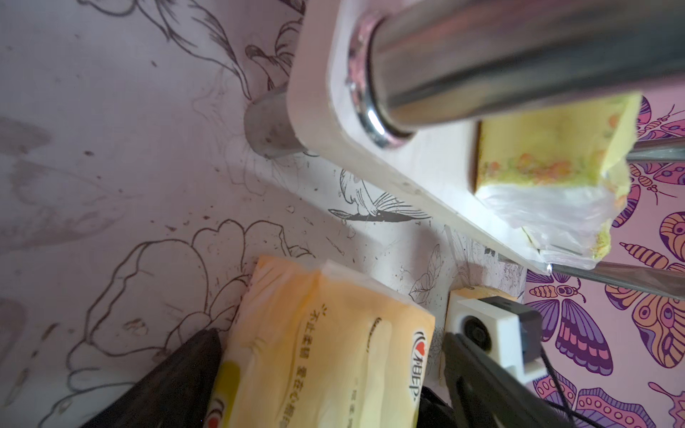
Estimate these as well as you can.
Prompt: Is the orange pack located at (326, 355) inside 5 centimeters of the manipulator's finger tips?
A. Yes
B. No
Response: A

